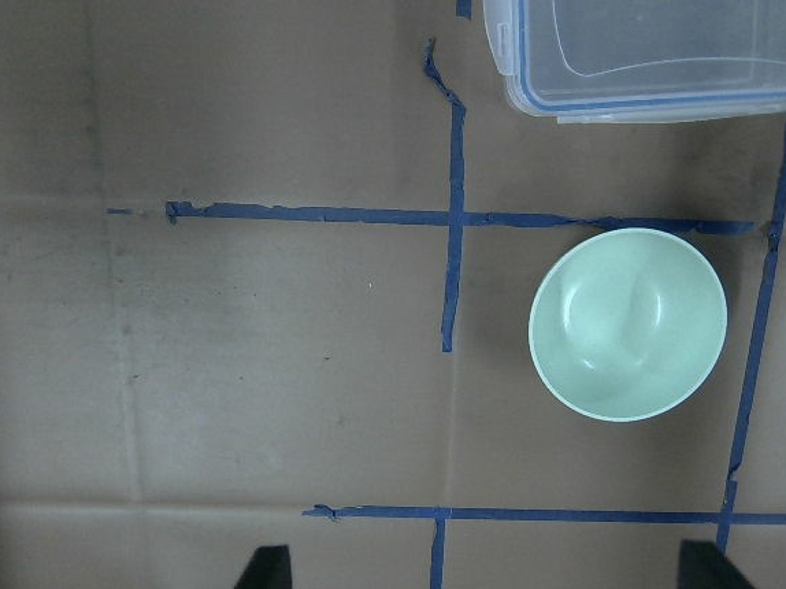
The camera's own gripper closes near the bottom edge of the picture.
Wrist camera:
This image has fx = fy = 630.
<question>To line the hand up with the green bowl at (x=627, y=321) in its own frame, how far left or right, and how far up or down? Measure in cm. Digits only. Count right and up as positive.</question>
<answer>13.3, 3.4</answer>
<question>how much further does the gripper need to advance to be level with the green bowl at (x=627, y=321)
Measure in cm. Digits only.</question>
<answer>32.3</answer>
